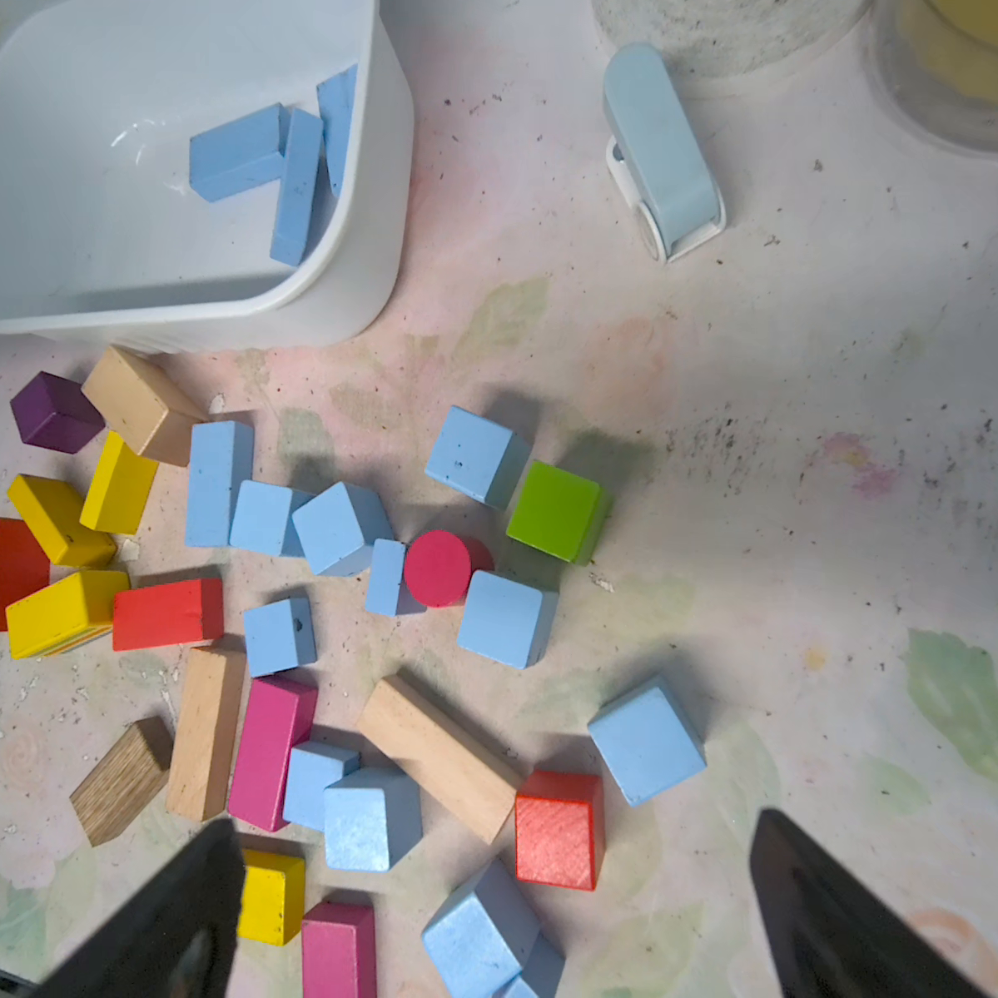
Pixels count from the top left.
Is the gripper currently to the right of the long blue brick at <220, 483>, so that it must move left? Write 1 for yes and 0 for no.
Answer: 1
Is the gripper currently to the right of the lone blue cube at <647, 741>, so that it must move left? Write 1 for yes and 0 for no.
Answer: 0
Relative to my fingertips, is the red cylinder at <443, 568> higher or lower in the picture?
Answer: higher
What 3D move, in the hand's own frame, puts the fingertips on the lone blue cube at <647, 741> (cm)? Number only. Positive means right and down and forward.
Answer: (5.6, 6.6, 8.2)
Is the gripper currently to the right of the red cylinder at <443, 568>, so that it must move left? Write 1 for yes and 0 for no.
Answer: 1
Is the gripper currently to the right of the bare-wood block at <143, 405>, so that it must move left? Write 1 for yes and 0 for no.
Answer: 1
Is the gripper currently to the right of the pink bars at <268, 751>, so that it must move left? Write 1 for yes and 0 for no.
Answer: 1
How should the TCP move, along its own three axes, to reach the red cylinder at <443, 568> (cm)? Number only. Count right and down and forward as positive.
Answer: (-1.8, 3.2, 13.4)
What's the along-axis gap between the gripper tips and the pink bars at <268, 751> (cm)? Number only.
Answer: 12.7
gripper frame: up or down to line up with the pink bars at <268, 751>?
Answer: down
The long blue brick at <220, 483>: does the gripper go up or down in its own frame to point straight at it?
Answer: down
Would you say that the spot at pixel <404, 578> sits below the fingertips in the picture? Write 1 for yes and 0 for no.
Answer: 0
